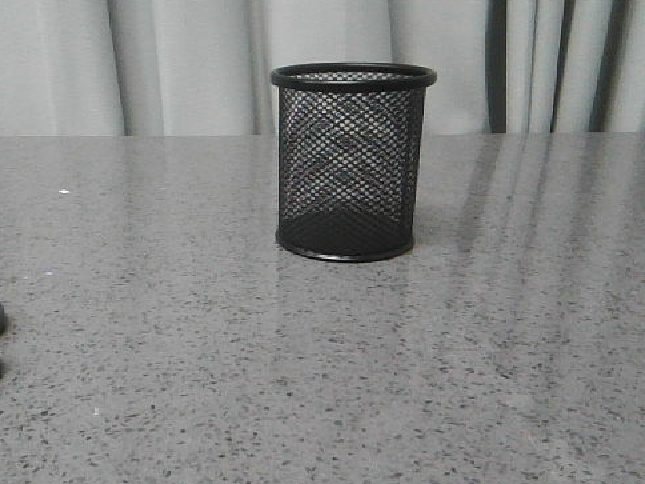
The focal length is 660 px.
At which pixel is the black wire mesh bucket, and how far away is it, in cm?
(348, 148), 33.4 cm
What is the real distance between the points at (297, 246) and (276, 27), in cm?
37.2
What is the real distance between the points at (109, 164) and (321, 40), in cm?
24.8
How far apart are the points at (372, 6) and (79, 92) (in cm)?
29.8
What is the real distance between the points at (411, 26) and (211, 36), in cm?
21.4
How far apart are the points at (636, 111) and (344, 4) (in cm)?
32.4
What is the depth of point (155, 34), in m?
0.668
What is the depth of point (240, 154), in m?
0.692
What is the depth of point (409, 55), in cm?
69.7
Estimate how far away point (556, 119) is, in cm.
70.1
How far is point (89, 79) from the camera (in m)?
0.652
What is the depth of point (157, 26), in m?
0.650
